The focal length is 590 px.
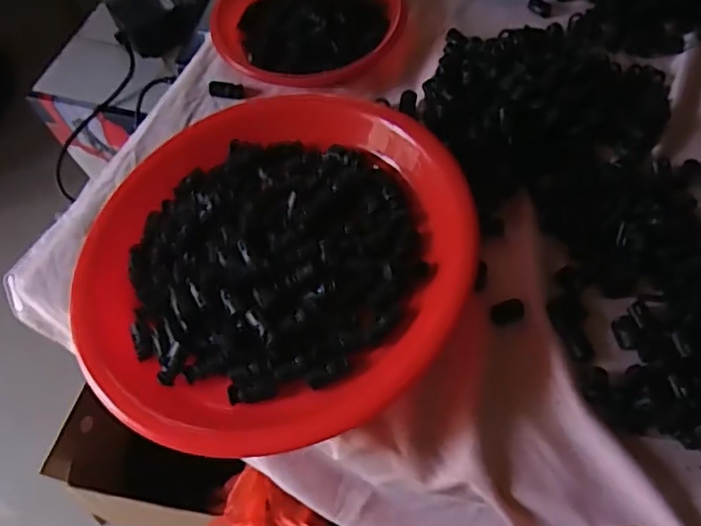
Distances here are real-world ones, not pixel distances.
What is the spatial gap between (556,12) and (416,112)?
0.529 ft

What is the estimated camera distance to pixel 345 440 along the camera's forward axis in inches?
14.25

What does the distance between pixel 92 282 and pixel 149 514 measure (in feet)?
1.507

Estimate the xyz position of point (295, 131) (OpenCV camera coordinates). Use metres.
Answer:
(-0.041, -0.098, 0.444)

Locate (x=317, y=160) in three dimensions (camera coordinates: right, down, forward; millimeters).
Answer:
(-23, -74, 428)

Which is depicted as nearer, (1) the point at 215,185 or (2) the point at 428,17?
(1) the point at 215,185

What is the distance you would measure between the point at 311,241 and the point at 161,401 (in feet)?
0.428

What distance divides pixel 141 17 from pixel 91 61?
3.39 inches

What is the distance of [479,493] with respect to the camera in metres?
0.327

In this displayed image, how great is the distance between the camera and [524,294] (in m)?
0.379

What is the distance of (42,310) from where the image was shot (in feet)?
1.402

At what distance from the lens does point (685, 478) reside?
0.319 m

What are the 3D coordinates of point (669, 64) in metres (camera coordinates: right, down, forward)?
(0.253, -0.157, 0.456)

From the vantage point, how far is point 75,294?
1.291 ft

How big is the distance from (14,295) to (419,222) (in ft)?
0.957

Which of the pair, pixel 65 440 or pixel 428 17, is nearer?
pixel 428 17

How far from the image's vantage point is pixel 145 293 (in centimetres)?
40.2

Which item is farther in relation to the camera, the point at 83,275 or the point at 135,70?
the point at 135,70

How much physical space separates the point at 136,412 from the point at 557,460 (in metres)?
0.242

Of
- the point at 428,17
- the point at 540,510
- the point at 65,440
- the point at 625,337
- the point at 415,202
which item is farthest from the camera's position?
the point at 65,440

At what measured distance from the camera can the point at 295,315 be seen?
358mm

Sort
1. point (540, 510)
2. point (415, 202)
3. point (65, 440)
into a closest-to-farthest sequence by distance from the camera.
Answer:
point (540, 510), point (415, 202), point (65, 440)

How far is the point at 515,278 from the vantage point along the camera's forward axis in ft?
1.271
